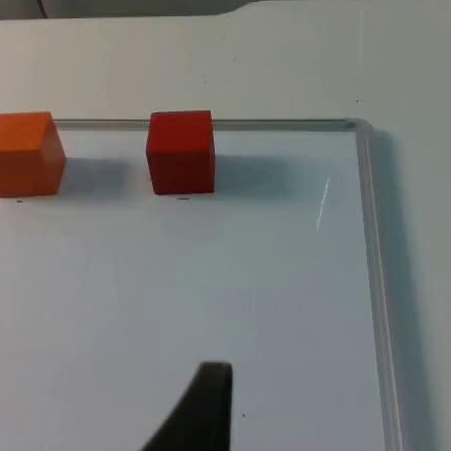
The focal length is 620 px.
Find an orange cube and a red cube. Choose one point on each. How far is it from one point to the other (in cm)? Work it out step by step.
Orange cube: at (19, 151), depth ≈ 48.6 cm
Red cube: at (179, 143), depth ≈ 48.7 cm
Gap across the image ≈ 12.3 cm
Depth gap = 48.7 - 48.6 = 0.1 cm
Distance = sqrt(gap across the image^2 + depth gap^2) = sqrt(12.3^2 + 0.1^2) = 12.3 cm
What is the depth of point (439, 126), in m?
0.579
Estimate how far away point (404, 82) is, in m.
0.627
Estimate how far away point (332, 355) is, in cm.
41.7
